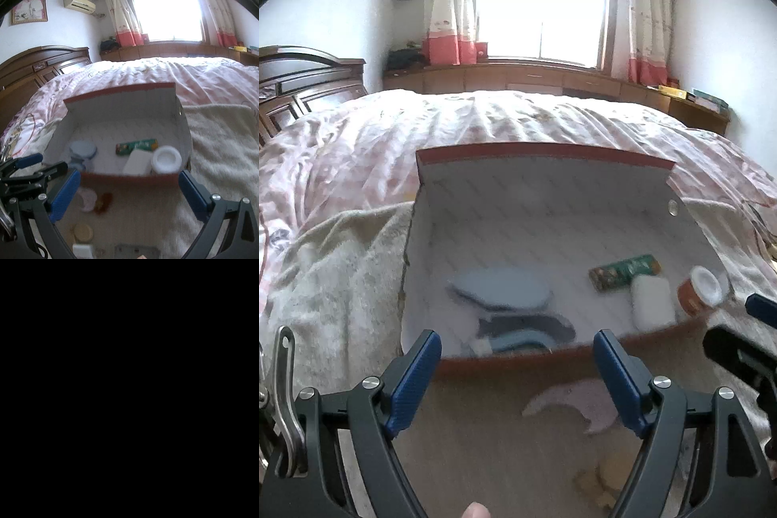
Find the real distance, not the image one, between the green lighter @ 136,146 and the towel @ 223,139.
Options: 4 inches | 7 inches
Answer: 7 inches
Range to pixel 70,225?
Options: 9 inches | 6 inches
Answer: 6 inches
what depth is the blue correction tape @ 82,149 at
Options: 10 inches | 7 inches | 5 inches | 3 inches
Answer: 10 inches
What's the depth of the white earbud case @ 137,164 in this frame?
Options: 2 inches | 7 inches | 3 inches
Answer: 7 inches
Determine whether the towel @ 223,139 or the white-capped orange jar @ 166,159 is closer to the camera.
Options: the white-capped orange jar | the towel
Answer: the white-capped orange jar
